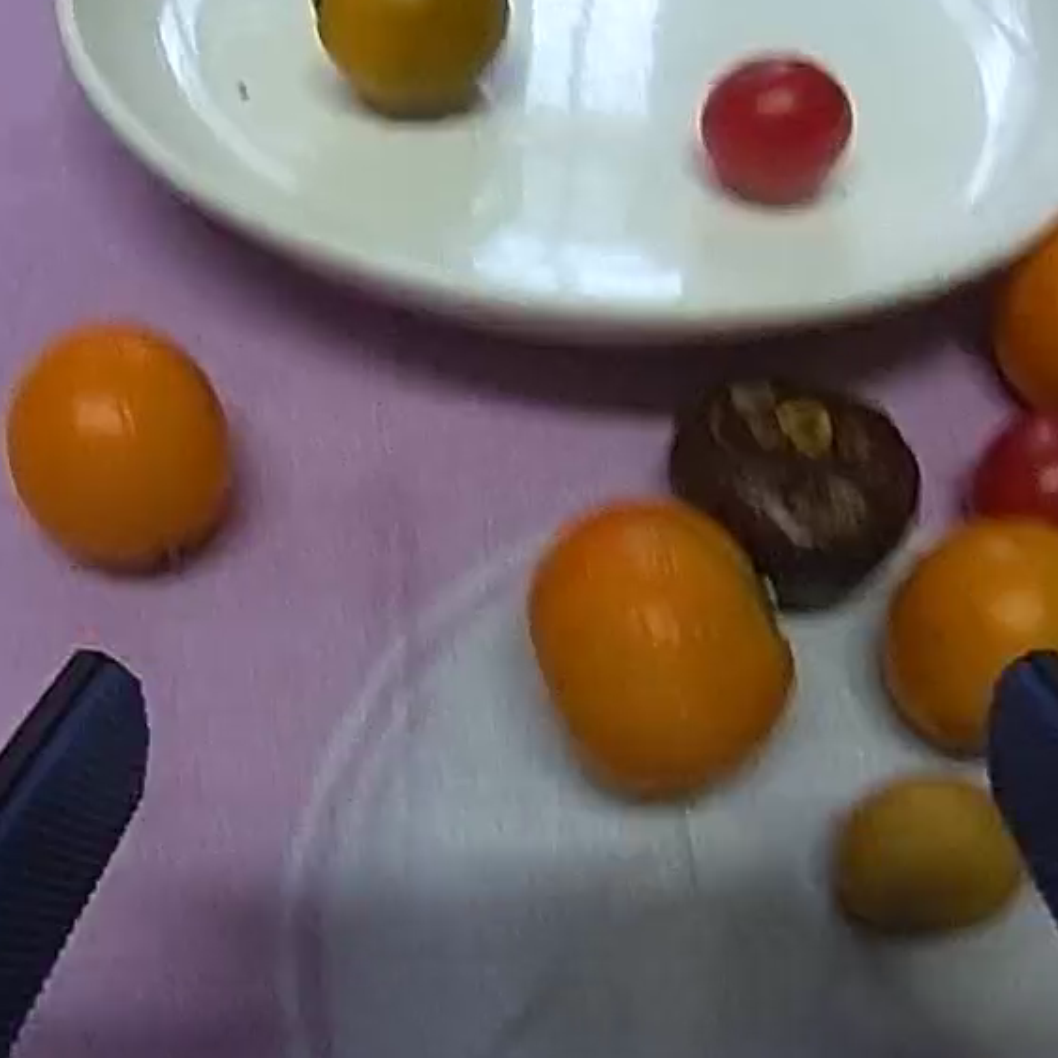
In a pixel editor, which arrow, left or right, would you hold to drag a marker placed on the red cherry tomato seen at (778, 126) over to the yellow-green fruit seen at (414, 21)?
Left.
Turn the photo upside down with a half-turn. Is the red cherry tomato seen at (778, 126) then to the left or right of the yellow-green fruit seen at (414, 21)?
Left.
Suppose you skip the red cherry tomato seen at (778, 126) except when it is nearer the camera than the orange seen at (658, 647). Do you skip the red cherry tomato seen at (778, 126)?
Yes.
